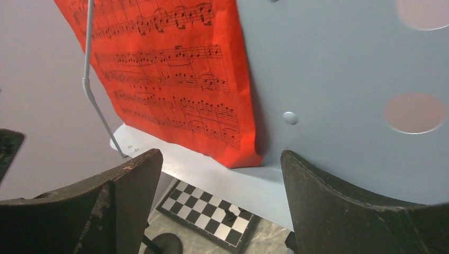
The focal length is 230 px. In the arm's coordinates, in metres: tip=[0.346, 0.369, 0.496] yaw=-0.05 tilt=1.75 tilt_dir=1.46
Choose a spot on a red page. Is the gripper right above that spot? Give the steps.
Red page: pixel (169, 63)
Spot straight below the gripper: (236, 185)
Offset right in the picture ~ -0.019 m
Offset up in the picture ~ 0.045 m
Picture right, in the arm's axes = (cos(yaw), sin(yaw)) = (cos(-0.05), sin(-0.05)) = (0.999, -0.050)
Picture up, in the arm's axes = (-sin(yaw), cos(yaw)) = (0.050, 0.999)
Move = offset right * picture right + offset up * picture up = -0.019 * (0.999, -0.050) + 0.045 * (0.050, 0.999) = (-0.017, 0.046) m
Target = tip + move = (0.346, 0.369) + (-0.017, 0.046) = (0.329, 0.415) m
Length of the move = sqrt((-0.017)**2 + 0.046**2) = 0.049 m
Lined up (within 0.02 m)? 0.049 >= 0.02, so no
